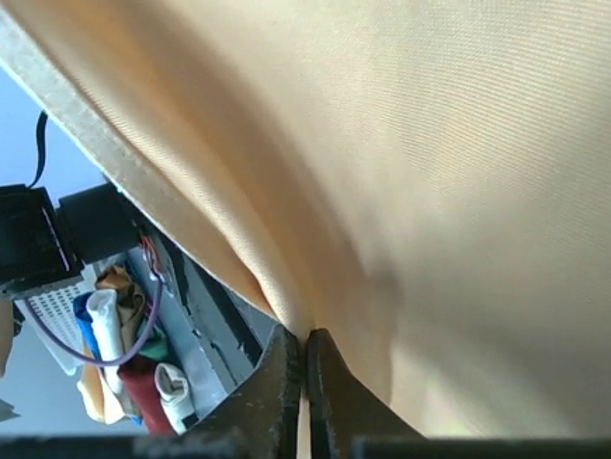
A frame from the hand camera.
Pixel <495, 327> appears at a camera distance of 0.107 m.
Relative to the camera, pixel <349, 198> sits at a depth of 0.128 m.
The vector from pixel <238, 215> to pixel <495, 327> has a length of 0.061 m.
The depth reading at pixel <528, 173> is 0.085 m.
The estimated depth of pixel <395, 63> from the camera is 0.098 m.
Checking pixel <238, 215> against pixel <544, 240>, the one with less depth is pixel <544, 240>.
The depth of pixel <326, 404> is 0.088 m.
